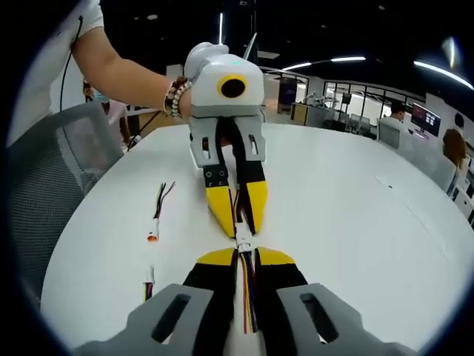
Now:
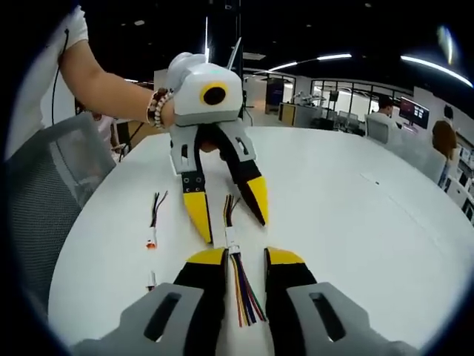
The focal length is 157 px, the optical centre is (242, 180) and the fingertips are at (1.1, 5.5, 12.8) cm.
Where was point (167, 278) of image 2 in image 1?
[168, 275]
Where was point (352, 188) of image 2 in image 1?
[364, 189]
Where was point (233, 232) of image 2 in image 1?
[244, 229]
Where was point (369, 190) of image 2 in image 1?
[379, 194]
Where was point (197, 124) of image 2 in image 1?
[215, 116]
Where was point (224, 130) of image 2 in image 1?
[239, 126]
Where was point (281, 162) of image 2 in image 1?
[294, 158]
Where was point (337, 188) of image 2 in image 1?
[350, 188]
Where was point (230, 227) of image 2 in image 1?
[240, 223]
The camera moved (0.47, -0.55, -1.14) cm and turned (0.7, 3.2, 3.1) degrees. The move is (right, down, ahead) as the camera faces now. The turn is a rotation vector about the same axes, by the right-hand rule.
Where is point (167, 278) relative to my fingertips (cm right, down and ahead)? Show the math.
Match in image 1: (168, 275)
Lens distortion: too large to triangulate
Estimated depth ≈ 10.6 cm
Right of the camera ≈ -6.6 cm
Down from the camera ≈ 8.5 cm
From the fingertips = (right, down, depth) - fingertips = (-6.6, 8.5, 10.6) - (1.1, 5.5, 12.8) = (-7.7, 3.0, -2.2) cm
Would the fingertips close on that exact spot? no
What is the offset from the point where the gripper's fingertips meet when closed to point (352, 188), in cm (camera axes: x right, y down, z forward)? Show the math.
Match in image 1: (364, 189)
Lens distortion: too large to triangulate
Estimated depth ≈ 24.5 cm
Right of the camera ≈ 20.8 cm
Down from the camera ≈ 1.3 cm
From the fingertips = (right, down, depth) - fingertips = (20.8, 1.3, 24.5) - (1.1, 5.5, 12.8) = (19.7, -4.2, 11.7) cm
Would the fingertips close on that exact spot? no
